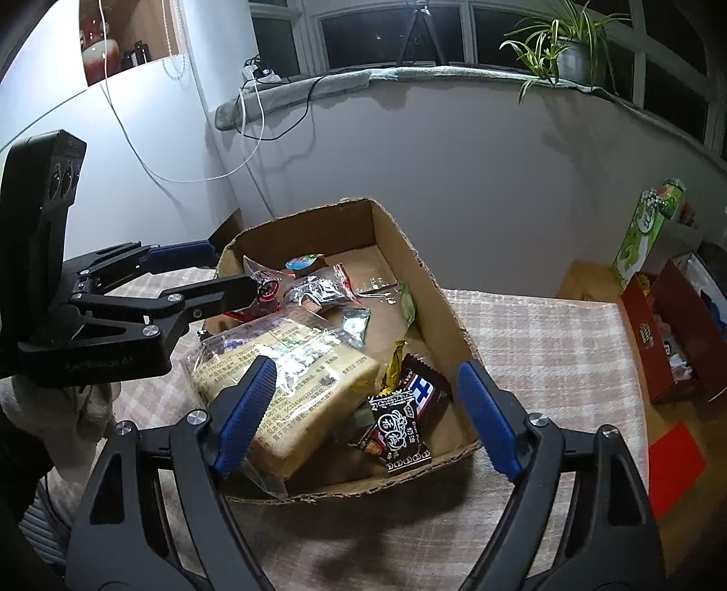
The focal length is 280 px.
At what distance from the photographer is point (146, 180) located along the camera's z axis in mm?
443

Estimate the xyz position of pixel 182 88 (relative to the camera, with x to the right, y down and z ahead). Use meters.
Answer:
(-0.451, -0.488, 0.446)

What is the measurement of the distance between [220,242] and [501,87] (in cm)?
85.3

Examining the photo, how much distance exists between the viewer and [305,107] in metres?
0.511

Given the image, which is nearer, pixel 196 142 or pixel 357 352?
pixel 357 352

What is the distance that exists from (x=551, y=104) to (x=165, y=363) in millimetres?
637

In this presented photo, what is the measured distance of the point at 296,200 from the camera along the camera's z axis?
0.697m

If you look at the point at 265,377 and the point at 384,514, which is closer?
the point at 265,377

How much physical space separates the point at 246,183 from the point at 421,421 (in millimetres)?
748

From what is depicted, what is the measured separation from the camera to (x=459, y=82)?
15.70 inches

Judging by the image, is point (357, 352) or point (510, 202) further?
point (510, 202)

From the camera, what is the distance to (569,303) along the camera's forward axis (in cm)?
22.4

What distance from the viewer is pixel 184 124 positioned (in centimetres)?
49.6

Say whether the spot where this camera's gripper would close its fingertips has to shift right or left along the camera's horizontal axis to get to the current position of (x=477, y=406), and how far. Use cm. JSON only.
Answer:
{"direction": "right", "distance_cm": 4.1}

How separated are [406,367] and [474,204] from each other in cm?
50.7

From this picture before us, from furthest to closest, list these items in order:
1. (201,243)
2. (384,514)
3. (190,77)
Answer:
1. (190,77)
2. (201,243)
3. (384,514)

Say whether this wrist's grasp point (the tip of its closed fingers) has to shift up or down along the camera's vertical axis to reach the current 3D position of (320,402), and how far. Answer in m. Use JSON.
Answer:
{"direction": "down", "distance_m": 0.024}

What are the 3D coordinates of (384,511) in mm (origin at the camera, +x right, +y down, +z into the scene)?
(12, 145, 137)

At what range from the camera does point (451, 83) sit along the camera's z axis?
1.327 ft

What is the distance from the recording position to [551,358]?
192 mm

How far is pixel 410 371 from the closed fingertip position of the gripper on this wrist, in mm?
58

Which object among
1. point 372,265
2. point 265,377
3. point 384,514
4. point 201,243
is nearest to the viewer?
point 265,377

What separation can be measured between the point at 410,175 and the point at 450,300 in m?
0.407

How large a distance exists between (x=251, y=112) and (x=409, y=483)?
72.2cm

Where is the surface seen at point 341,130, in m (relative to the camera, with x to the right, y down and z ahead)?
(-0.050, -0.337, 0.535)

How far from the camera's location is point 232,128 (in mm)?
566

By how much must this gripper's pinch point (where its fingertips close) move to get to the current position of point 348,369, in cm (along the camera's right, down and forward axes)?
(-1.1, 1.3, 3.4)
